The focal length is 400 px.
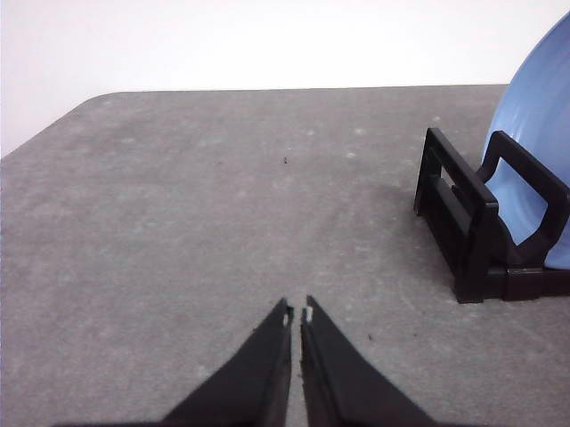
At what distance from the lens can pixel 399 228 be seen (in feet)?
1.152

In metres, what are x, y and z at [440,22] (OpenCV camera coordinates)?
(0.227, -0.300, 0.641)

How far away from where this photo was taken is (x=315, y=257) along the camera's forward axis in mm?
322

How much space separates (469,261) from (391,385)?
0.204 m

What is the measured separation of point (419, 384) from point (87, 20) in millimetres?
721

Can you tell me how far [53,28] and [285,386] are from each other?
77.5 centimetres

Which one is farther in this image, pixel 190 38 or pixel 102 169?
pixel 190 38

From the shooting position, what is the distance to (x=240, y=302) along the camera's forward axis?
0.283 m

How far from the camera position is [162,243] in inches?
13.57

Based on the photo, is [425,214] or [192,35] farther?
[192,35]

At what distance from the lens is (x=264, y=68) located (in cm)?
69.0

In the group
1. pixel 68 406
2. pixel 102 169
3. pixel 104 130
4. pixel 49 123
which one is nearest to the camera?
pixel 68 406

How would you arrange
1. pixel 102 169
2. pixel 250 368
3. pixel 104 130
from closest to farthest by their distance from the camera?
pixel 250 368 < pixel 102 169 < pixel 104 130

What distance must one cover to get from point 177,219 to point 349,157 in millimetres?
211

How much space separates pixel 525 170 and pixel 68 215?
15.41 inches

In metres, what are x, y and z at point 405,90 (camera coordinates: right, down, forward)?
(0.182, -0.205, 0.676)

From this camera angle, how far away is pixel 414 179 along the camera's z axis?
0.422m

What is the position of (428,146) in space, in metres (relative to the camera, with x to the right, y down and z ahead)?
(0.110, -0.056, 0.338)

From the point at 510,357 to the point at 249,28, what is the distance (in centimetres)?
60.4

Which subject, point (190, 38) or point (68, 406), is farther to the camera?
point (190, 38)

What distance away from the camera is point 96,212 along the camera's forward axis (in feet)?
1.276

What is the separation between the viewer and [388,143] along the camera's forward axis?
19.65 inches

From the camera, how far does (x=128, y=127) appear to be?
577mm
